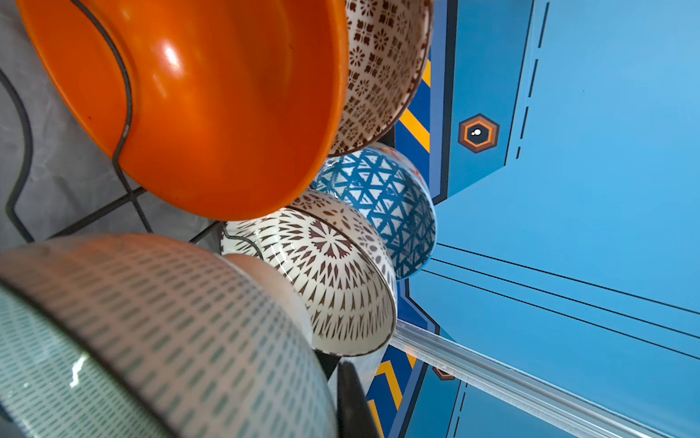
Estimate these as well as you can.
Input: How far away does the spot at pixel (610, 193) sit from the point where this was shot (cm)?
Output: Around 34.4 cm
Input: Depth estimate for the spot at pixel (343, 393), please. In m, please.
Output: Around 0.080 m
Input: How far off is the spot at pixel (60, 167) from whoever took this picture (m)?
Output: Around 0.114 m
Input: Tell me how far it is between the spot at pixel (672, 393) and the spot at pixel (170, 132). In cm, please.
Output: Around 66.9 cm
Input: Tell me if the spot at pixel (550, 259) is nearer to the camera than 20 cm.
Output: No
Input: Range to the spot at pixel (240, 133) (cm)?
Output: Around 11.6 cm
